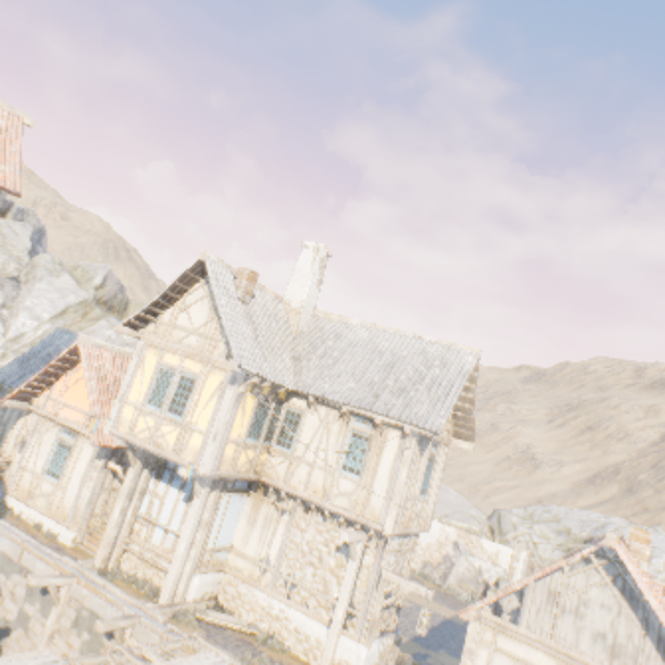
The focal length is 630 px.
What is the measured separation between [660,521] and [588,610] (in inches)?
2298

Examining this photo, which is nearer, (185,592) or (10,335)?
(185,592)

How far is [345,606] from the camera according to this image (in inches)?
772

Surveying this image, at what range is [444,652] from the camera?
25550mm

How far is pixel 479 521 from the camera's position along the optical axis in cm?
4151

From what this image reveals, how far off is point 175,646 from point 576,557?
33.6ft

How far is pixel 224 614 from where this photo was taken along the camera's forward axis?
67.3 ft

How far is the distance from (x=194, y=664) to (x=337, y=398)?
7787 mm

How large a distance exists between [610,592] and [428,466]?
6.04m

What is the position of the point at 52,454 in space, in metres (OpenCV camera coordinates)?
(-10.14, 4.18, 23.65)

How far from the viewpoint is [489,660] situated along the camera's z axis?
1814cm

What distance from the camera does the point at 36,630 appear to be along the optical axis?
19693 millimetres

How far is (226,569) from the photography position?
21793 mm

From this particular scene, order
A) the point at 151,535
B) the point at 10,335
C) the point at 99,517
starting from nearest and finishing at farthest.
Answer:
the point at 151,535, the point at 99,517, the point at 10,335

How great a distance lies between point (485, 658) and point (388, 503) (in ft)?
14.1

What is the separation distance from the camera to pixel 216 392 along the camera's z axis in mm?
19138

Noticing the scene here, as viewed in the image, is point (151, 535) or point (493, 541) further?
point (493, 541)

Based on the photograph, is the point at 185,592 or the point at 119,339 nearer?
the point at 185,592

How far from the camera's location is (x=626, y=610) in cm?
1706

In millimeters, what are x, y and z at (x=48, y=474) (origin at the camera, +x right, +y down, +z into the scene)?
(-10168, 4825, 23498)

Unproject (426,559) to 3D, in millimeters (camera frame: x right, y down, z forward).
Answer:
(5072, 12030, 37950)

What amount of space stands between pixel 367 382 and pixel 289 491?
4.10 m

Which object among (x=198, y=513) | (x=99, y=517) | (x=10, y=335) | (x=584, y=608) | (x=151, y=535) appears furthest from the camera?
(x=10, y=335)
